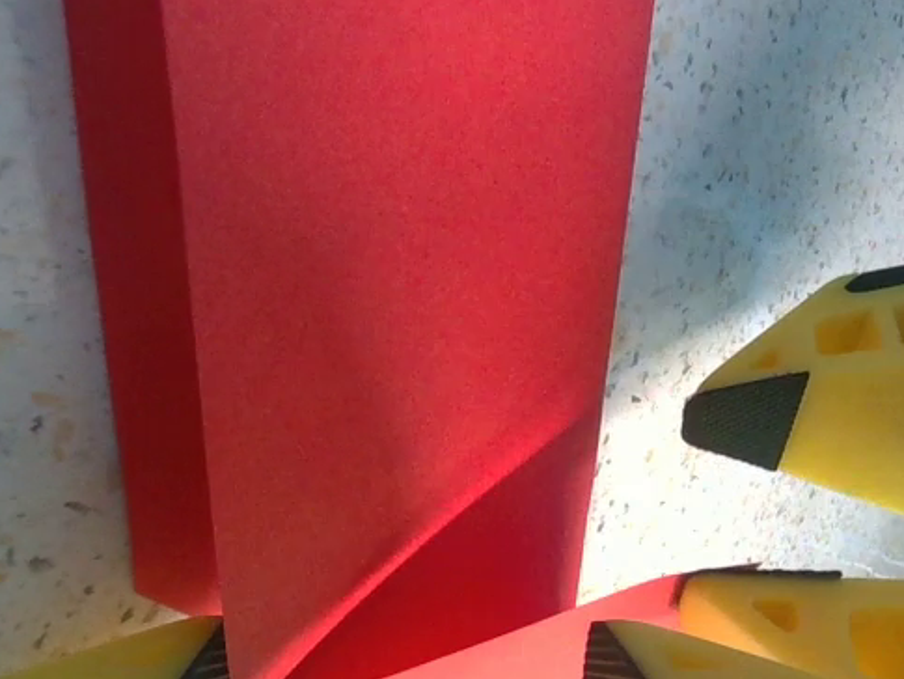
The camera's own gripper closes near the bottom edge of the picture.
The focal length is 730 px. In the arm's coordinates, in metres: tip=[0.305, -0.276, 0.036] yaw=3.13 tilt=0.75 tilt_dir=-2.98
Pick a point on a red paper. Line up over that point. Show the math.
Red paper: pixel (356, 150)
Going straight down, the gripper lands at: (371, 621)
Error right in the image: about 0.000 m
Error up in the image: about 0.061 m
Image right, in the arm's axes = (cos(yaw), sin(yaw)) = (cos(3.13), sin(3.13)) = (-1.000, 0.012)
Image up, in the arm's axes = (-sin(yaw), cos(yaw)) = (-0.012, -1.000)
Move = error right * image right + error up * image up = 0.000 * (-1.000, 0.012) + 0.061 * (-0.012, -1.000) = (-0.001, -0.061) m
New position = tip + move = (0.305, -0.276) + (-0.001, -0.061) = (0.304, -0.337) m
Distance to move = sqrt((-0.001)^2 + (-0.061)^2) = 0.061 m
Lined up before moving (within 0.02 m)? 0.061 >= 0.02, so no
